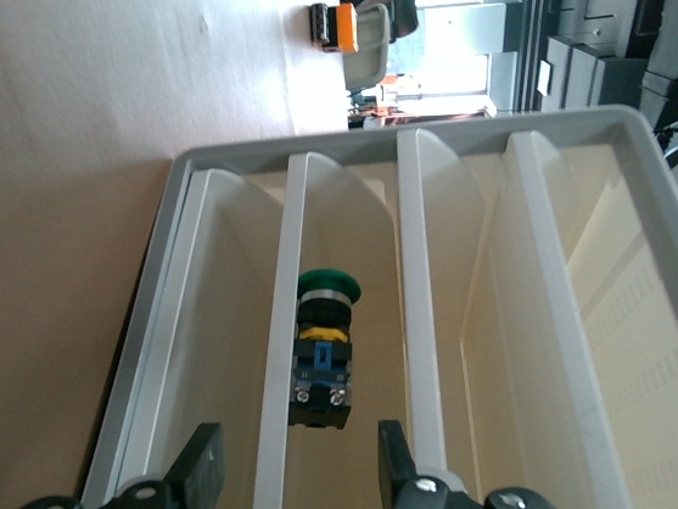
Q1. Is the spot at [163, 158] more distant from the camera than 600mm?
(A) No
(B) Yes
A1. A

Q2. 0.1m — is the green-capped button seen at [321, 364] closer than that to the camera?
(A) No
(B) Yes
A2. A

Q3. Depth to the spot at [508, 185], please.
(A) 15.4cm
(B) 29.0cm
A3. B

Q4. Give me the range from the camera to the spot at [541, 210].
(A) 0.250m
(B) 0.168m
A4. A

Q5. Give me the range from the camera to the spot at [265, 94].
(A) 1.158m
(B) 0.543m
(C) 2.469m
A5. B

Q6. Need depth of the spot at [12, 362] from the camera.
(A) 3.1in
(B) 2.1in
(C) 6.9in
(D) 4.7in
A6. C

